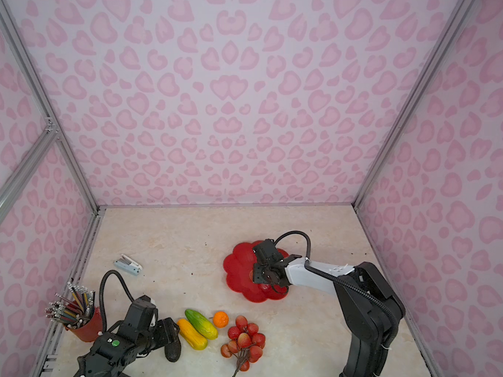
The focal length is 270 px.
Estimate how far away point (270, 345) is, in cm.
85.4
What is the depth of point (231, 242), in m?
1.102
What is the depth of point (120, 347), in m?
0.580
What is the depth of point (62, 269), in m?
1.033
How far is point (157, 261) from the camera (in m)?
1.053
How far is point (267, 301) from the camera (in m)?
0.892
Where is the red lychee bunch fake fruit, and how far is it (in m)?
(245, 343), 0.766 m
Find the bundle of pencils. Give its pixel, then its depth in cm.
(73, 310), 80.8 cm
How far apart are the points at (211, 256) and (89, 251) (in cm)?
49.5
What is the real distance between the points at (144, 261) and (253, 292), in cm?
42.5
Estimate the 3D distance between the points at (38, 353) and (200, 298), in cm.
54.3
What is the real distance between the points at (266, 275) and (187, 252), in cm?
37.0
